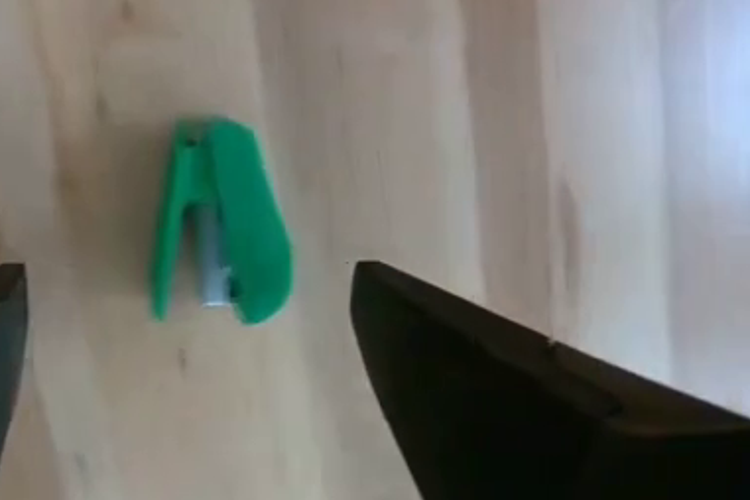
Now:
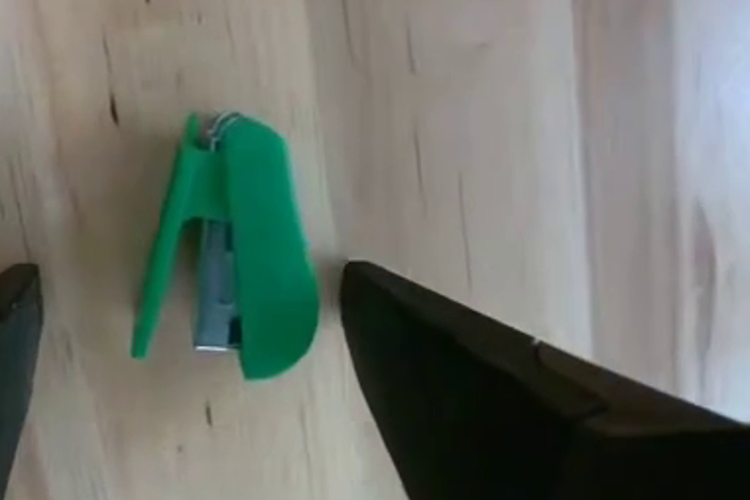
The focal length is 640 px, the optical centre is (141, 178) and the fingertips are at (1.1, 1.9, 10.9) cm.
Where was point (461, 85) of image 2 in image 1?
[378, 86]
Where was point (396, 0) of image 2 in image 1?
[326, 21]
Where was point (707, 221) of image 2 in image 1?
[570, 193]
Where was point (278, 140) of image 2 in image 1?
[252, 138]
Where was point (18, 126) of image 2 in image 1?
[25, 126]
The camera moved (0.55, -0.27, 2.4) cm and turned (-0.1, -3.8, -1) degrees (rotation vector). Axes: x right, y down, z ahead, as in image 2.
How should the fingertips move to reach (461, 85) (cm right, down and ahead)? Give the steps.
Same point in image 1: (378, 86)
Lens distortion: small
Corrected for the turn = (378, 86) rotated by (0.1, 3.8, 1) degrees = (429, 87)
Shift in x = 429 − 461 = -32 px
Pixels from centre = 429 − 141 = 288 px
Depth = (focal length × move right − pixels from centre × move ahead) ÷ shift = (640 × 0.55 − 288 × 2.4) ÷ (-32) = (352 − 691.2) ÷ (-32) = -339.2 ÷ (-32) = 10.6 cm
Right of the camera = (x − centre x) × depth ÷ focal length = (461 − 141) × 10.6 ÷ 640 = 5.3 cm
Down from the camera = (y − centre y) × depth ÷ focal length = (85 − 178) × 10.6 ÷ 640 = -1.5 cm
From the fingertips = (right, down, depth) − fingertips = (5.3, -1.5, 10.6) − (1.1, 1.9, 10.9) = (4.2, -3.4, -0.3) cm
Between the fingers? no
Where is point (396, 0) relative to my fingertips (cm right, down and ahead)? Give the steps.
Same point in image 1: (326, 21)
Lens distortion: small
Corrected for the turn = (326, 21) rotated by (0.1, 3.8, 1) degrees = (376, 20)
Shift in x = 376 − 396 = -20 px
Pixels from centre = 376 − 141 = 235 px
Depth = (focal length × move right − pixels from centre × move ahead) ÷ shift = (640 × 0.55 − 235 × 2.4) ÷ (-20) = (352 − 564) ÷ (-20) = -212 ÷ (-20) = 10.6 cm
Right of the camera = (x − centre x) × depth ÷ focal length = (396 − 141) × 10.6 ÷ 640 = 4.2 cm
Down from the camera = (y − centre y) × depth ÷ focal length = (0 − 178) × 10.6 ÷ 640 = -2.9 cm
From the fingertips = (right, down, depth) − fingertips = (4.2, -2.9, 10.6) − (1.1, 1.9, 10.9) = (3.1, -4.8, -0.3) cm
Between the fingers? no
